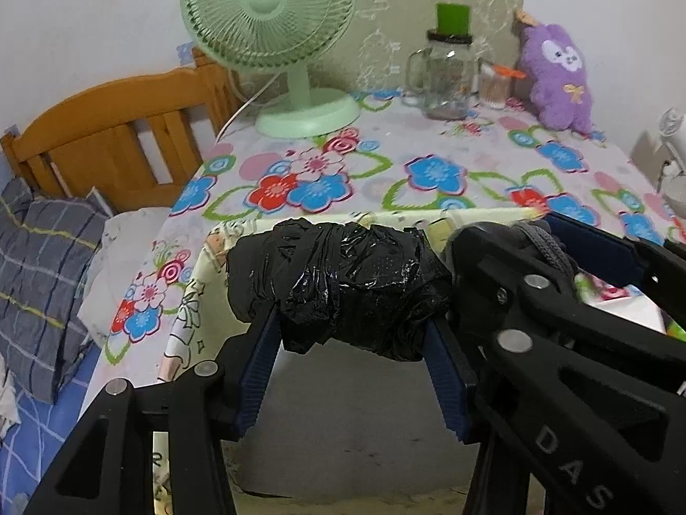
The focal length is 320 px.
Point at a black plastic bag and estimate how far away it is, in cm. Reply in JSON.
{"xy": [352, 284], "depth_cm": 10.8}
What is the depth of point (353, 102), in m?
0.498
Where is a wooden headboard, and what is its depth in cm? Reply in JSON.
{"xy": [85, 136], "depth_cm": 58.8}
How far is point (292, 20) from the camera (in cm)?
30.4
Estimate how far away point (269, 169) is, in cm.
39.6
